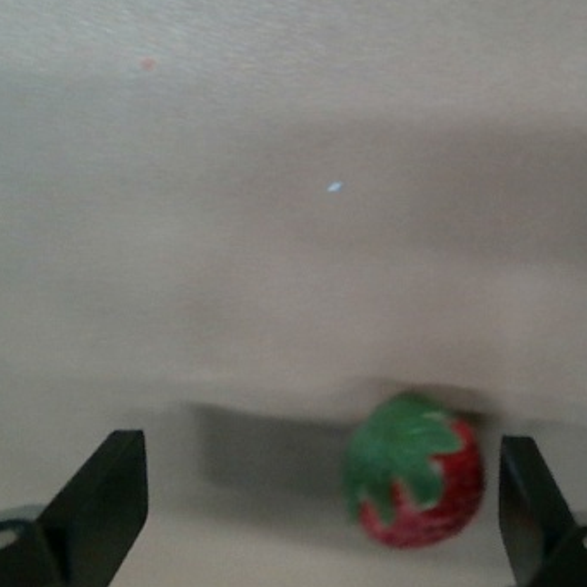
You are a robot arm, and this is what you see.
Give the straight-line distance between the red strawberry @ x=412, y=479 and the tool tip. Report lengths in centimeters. I estimate 3.2 cm.
